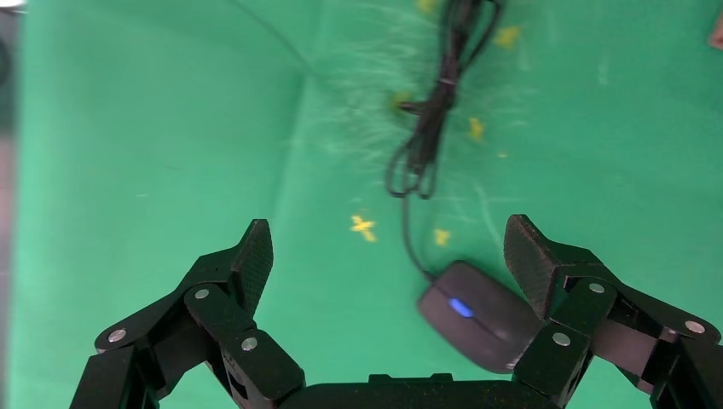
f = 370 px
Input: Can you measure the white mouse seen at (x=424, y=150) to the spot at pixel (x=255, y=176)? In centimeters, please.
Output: no white mouse visible
